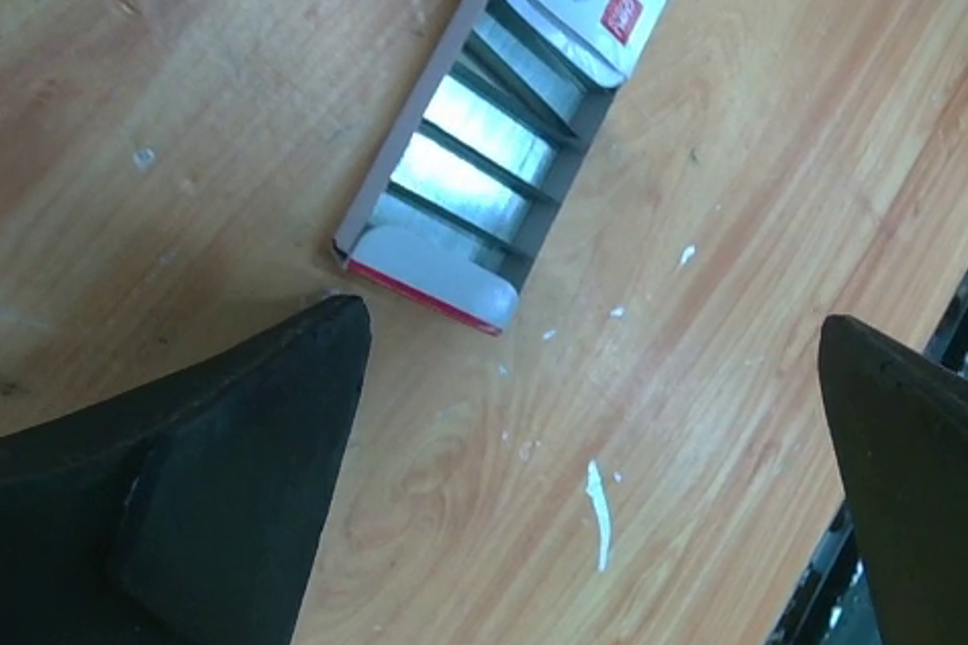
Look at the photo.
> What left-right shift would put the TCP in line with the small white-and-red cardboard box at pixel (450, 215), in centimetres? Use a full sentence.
The lateral offset of the small white-and-red cardboard box from the gripper fingertips is 3 cm left.
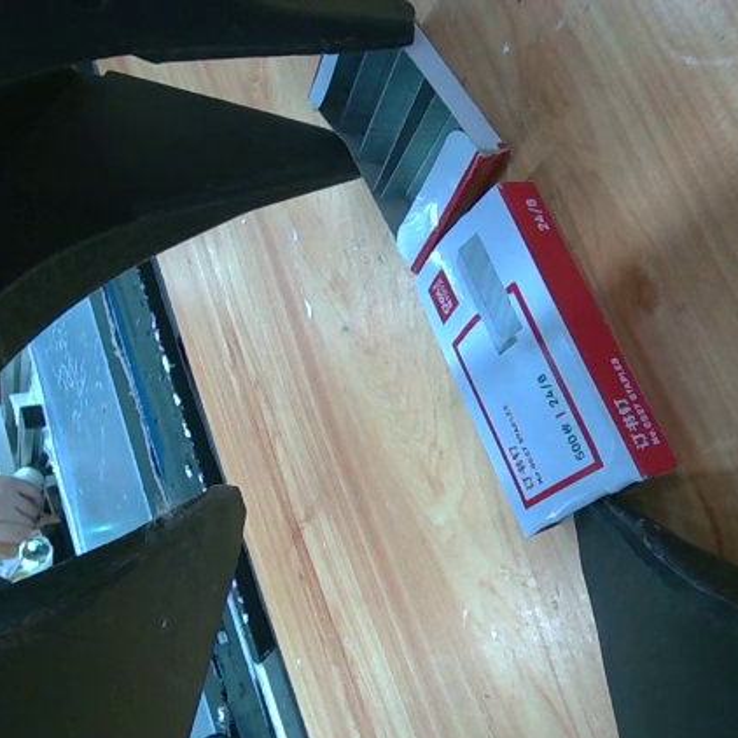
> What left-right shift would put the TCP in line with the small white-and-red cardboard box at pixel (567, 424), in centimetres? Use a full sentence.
The lateral offset of the small white-and-red cardboard box at pixel (567, 424) from the gripper fingertips is 3 cm right.
